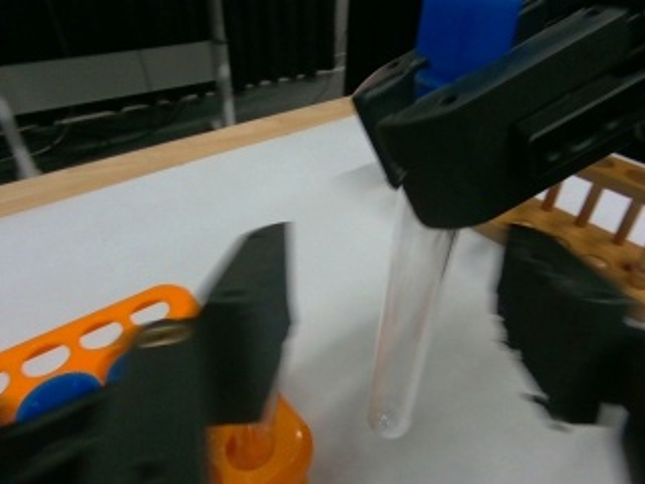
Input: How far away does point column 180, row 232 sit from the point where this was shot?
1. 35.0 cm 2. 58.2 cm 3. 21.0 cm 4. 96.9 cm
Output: 1.
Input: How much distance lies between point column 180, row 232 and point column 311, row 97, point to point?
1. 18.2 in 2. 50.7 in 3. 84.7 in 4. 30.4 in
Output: 3.
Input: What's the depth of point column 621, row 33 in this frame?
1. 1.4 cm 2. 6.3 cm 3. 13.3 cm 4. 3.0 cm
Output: 2.
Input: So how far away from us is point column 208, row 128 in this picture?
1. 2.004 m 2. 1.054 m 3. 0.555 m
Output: 1.
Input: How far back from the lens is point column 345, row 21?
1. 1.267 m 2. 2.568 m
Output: 2.
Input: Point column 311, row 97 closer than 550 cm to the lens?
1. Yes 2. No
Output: 1.
